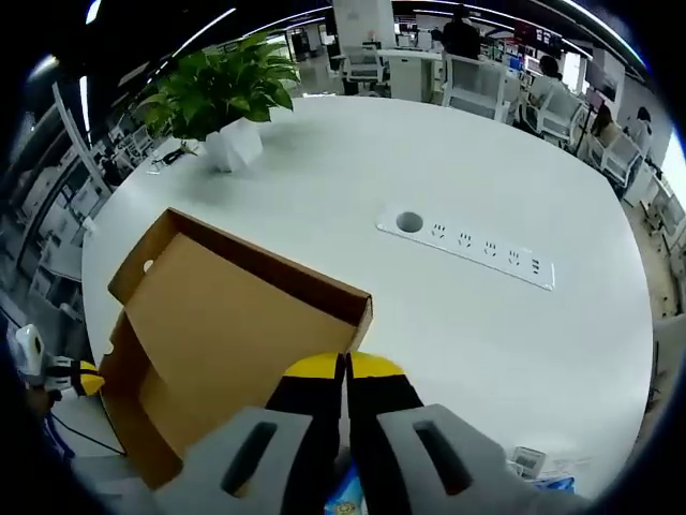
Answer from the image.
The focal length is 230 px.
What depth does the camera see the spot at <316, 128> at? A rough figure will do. 57 cm or so.
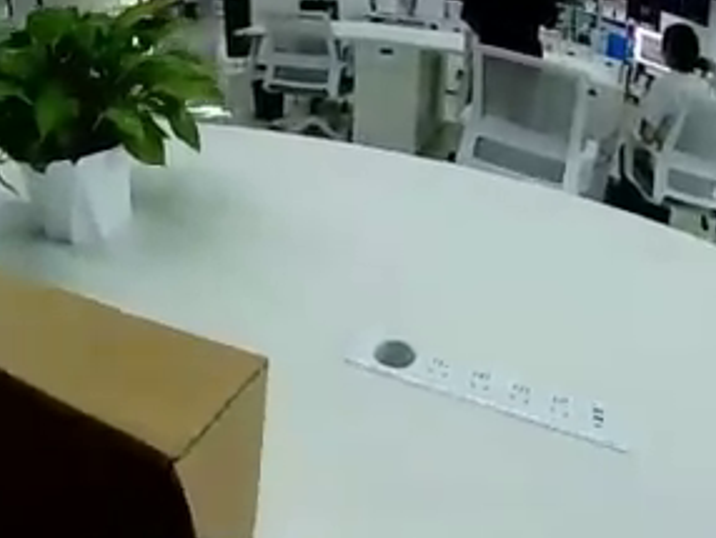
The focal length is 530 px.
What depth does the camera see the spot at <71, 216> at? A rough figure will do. 61 cm or so.
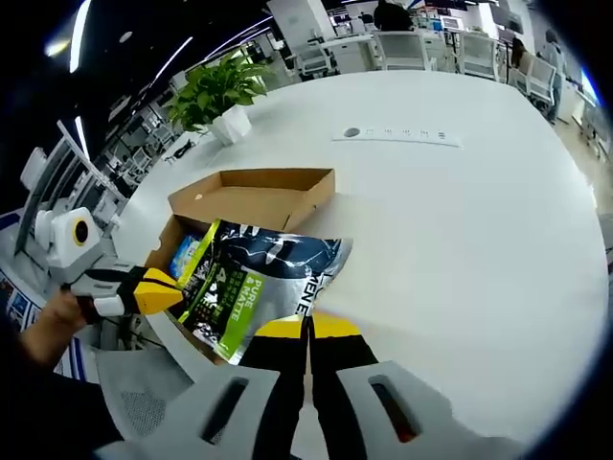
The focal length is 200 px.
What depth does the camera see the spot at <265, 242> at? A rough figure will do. 17 cm or so.
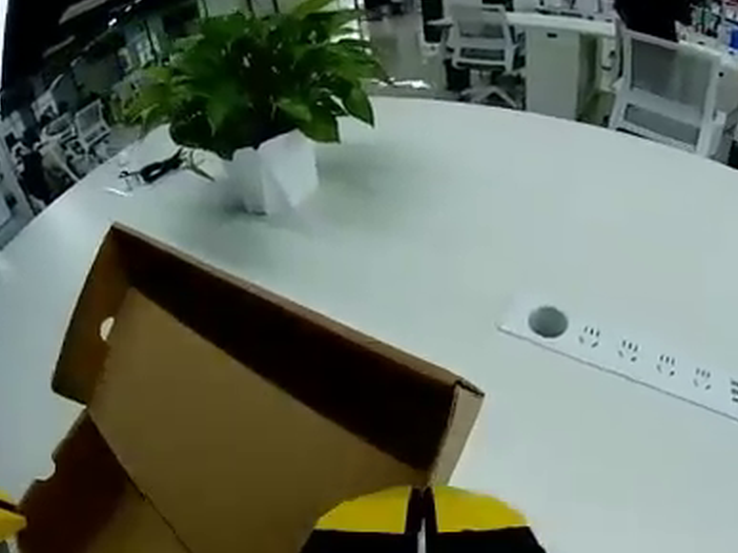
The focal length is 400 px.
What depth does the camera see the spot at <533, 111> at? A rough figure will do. 273 cm or so.
